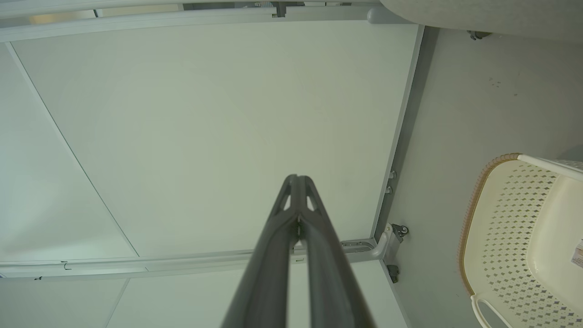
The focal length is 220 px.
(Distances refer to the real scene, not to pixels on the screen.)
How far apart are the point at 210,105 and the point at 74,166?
1.896ft

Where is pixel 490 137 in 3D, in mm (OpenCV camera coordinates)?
(479, -62, 520)

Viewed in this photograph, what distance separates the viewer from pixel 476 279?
0.425 m

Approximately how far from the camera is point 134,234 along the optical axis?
100.3cm

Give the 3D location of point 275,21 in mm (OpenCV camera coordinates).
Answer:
(-41, -396, 616)

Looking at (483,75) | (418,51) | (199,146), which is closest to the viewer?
(483,75)

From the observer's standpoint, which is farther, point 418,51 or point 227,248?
point 227,248

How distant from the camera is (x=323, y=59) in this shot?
675 mm

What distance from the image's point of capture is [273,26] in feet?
2.040

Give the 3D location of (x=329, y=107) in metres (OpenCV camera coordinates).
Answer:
(0.133, -0.187, 0.755)

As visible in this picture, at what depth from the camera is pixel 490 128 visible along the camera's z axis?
52.0 cm

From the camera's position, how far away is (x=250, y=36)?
63.1 cm

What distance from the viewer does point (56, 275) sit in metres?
1.017

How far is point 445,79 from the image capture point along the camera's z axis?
0.648m

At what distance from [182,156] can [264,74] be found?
41.8 centimetres

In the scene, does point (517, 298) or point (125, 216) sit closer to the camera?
point (517, 298)

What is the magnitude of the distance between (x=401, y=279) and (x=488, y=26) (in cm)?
104.5

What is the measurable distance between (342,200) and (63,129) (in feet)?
3.474

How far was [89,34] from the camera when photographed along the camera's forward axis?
597mm

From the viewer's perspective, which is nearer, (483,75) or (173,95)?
(483,75)

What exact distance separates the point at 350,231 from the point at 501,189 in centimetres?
76.5

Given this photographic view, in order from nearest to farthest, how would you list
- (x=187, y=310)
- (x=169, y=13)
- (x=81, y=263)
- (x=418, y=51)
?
(x=169, y=13) → (x=418, y=51) → (x=187, y=310) → (x=81, y=263)

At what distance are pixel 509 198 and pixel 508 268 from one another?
0.494 ft
